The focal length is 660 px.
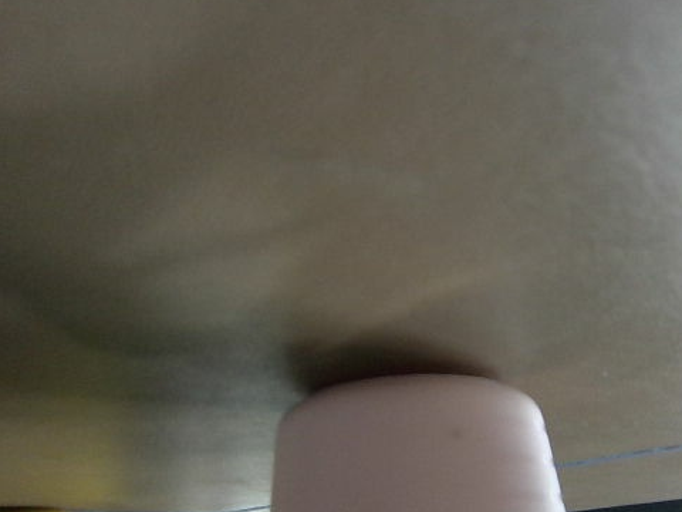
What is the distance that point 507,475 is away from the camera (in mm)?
105

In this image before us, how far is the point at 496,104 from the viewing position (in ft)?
0.18

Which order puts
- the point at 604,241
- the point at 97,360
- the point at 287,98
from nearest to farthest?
the point at 287,98 < the point at 604,241 < the point at 97,360

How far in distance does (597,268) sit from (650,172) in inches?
0.99

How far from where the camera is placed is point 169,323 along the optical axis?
0.10 meters

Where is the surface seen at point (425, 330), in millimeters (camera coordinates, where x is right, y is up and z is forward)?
(14, -13, 110)

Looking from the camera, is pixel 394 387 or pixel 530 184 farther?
pixel 394 387

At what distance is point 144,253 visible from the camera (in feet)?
0.26

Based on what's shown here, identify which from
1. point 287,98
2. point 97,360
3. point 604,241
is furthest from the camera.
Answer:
point 97,360

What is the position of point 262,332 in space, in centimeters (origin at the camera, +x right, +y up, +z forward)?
(-1.3, -1.2, 10.6)

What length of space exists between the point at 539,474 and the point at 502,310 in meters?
0.03

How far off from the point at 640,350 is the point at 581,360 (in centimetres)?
1.1

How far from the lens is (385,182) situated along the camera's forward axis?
66 mm

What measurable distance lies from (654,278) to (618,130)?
0.141 ft

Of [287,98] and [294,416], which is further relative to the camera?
[294,416]

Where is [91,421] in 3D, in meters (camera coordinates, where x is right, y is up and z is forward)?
(-0.058, -0.039, 0.155)

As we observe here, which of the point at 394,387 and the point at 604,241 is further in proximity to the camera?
the point at 394,387

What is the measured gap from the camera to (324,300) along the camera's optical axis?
0.10 metres

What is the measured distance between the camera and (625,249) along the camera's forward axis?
8.5 centimetres

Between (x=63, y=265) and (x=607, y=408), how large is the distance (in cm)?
15.6

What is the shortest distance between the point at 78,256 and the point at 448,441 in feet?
0.21

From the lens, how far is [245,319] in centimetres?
10.0

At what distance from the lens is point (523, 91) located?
5.4cm
